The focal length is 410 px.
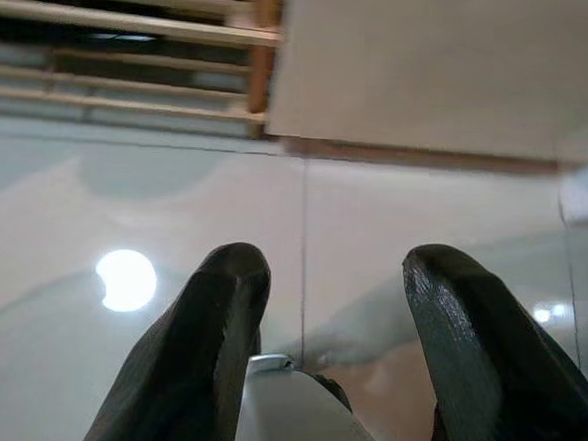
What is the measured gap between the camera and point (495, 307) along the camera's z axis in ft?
0.224

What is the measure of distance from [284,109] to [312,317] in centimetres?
32.0

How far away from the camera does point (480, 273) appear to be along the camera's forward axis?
3.08 inches

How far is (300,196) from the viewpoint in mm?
674

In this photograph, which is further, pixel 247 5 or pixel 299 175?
pixel 299 175

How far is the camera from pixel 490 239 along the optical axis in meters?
0.765

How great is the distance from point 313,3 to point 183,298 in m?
0.340

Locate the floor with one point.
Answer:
(411, 221)

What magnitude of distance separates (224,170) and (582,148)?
653 mm

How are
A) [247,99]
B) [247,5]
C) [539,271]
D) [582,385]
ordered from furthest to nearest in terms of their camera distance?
[539,271] → [247,99] → [247,5] → [582,385]

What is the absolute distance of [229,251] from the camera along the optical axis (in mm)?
93

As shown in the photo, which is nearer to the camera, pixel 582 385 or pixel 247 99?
pixel 582 385

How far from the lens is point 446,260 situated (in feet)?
0.285

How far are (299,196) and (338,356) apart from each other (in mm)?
262

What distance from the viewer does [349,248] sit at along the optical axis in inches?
26.56

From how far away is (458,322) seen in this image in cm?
7.2

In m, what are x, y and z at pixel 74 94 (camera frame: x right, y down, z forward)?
(-0.340, -0.195, 0.638)

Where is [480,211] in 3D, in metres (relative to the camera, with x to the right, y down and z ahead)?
(0.354, -0.016, 0.769)
